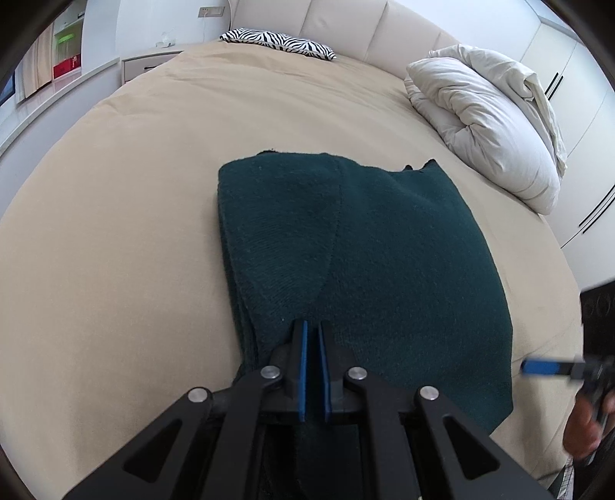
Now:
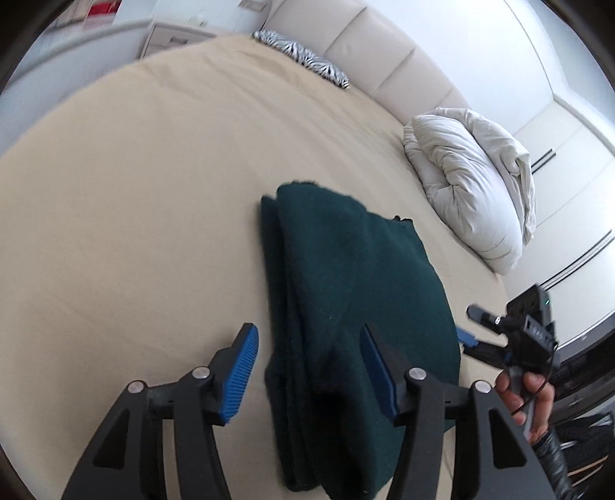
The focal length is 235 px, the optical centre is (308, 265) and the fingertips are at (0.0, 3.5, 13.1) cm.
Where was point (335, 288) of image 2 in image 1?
[296, 278]
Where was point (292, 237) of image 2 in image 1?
[229, 227]
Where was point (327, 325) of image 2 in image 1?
[279, 330]
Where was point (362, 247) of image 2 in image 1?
[344, 211]
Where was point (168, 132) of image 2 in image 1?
[126, 154]
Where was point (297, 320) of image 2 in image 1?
[247, 327]
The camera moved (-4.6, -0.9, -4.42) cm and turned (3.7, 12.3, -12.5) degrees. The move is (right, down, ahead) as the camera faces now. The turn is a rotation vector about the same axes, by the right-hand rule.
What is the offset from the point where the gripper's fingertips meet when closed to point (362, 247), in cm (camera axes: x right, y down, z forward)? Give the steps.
Same point in image 1: (344, 211)
Lens distortion: small
Corrected for the turn = (344, 211) rotated by (-3.7, -12.3, 12.5) degrees = (302, 231)
Shift in x = 302 - 362 = -60 px
Pixels from centre = 302 - 308 = -6 px
Depth = (focal length × move right - pixels from centre × move ahead) / shift = (235 × (-4.6) - (-6) × (-4.42)) / (-60) = (-1081 - 26.52) / (-60) = -1107.52 / (-60) = 18.5 cm
Right of the camera = (x - centre x) × depth / focal length = (362 - 308) × 18.5 / 235 = 4.3 cm
Down from the camera = (y - centre y) × depth / focal length = (247 - 265) × 18.5 / 235 = -1.4 cm
Offset = (right, down, depth) - fingertips = (4.3, -1.4, 18.5) - (0.0, 3.5, 13.1) = (4.3, -4.9, 5.4) cm
Between the fingers? no
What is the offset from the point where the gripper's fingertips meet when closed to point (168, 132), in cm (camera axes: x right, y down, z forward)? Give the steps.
Same point in image 1: (126, 154)
Lens distortion: too large to triangulate
Estimated depth ≈ 17.2 cm
Right of the camera ≈ -13.7 cm
Down from the camera ≈ -13.1 cm
Offset = (right, down, depth) - fingertips = (-13.7, -13.1, 17.2) - (0.0, 3.5, 13.1) = (-13.7, -16.6, 4.1) cm
Between the fingers? no
